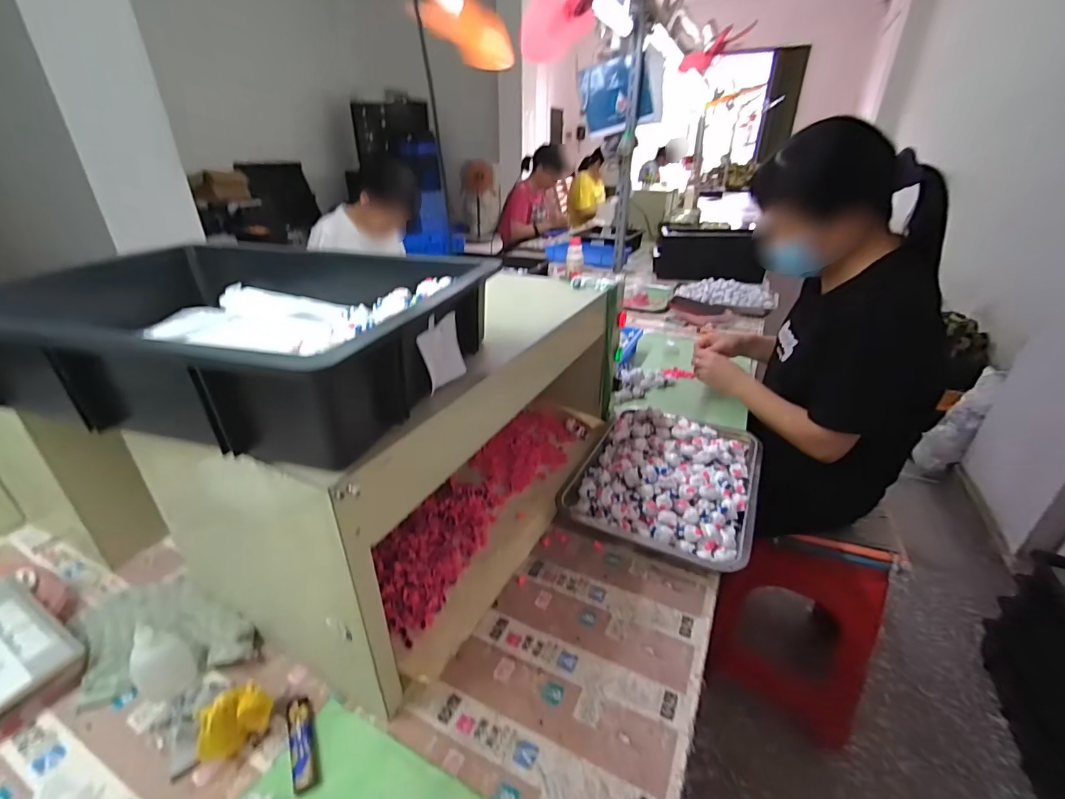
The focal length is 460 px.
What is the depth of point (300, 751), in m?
0.411
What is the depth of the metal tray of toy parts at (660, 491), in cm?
72.7
